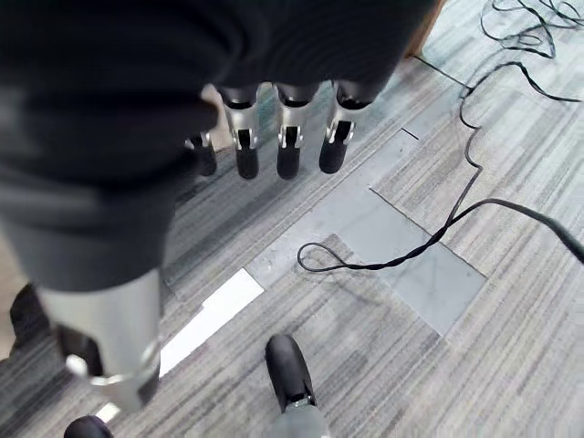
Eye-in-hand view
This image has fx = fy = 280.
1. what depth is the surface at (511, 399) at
approximately 525 millimeters
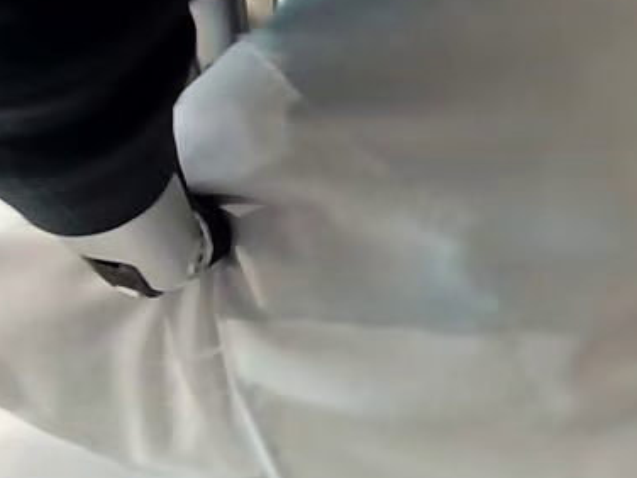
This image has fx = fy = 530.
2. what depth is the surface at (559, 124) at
approximately 143 millimeters
